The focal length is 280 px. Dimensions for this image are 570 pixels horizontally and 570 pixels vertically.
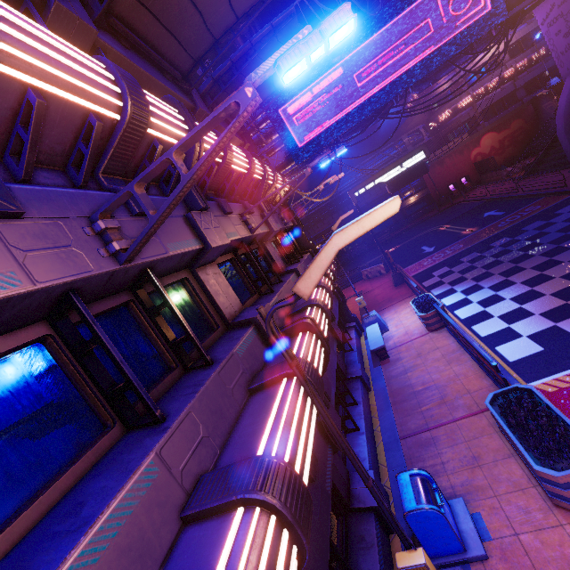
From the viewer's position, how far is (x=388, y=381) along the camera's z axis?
1068 cm

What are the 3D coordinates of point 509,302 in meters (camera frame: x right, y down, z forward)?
(8.91, 0.69, 11.29)

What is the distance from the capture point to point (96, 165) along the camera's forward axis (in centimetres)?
378

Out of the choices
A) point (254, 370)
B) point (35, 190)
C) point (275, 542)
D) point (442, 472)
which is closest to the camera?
point (275, 542)

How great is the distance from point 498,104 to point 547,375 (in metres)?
42.8

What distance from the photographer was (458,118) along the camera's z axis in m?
37.1

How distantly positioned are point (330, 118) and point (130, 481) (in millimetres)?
21045

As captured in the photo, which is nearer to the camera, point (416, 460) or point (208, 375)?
point (208, 375)

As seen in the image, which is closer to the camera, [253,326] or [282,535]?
[282,535]

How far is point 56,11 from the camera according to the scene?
4781 mm

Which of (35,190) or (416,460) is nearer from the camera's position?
(35,190)

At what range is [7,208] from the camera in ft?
7.70

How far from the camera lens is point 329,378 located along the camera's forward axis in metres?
7.61

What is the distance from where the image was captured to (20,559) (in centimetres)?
182

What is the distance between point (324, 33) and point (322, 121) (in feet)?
61.5

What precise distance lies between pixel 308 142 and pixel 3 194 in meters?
19.6

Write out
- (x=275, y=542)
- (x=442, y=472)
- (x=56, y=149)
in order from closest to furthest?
(x=275, y=542) < (x=56, y=149) < (x=442, y=472)

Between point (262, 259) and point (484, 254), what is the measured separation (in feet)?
47.2

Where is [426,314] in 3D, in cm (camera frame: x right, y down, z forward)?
(591, 125, 1194)

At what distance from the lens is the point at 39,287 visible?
238 cm

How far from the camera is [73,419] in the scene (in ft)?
9.04

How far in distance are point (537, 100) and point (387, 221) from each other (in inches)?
820

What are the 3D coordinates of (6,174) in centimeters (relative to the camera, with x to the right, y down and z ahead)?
(-271, -108, 278)
